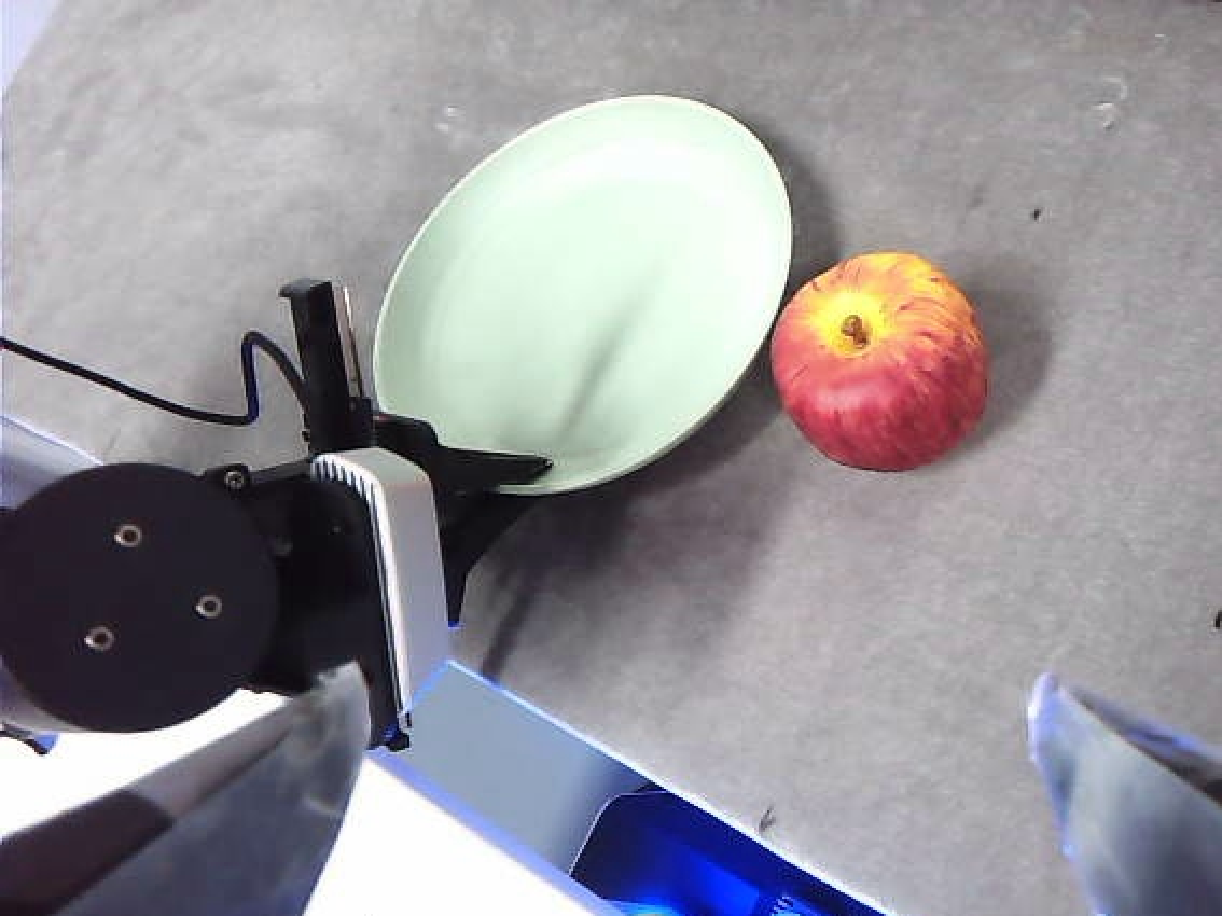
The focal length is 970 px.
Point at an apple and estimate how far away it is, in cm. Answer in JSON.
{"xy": [882, 358], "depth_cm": 31.0}
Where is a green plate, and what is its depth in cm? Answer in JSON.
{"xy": [593, 283], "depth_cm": 45.2}
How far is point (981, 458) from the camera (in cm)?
35.3
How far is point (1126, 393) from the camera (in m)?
0.339
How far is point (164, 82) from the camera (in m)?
0.652
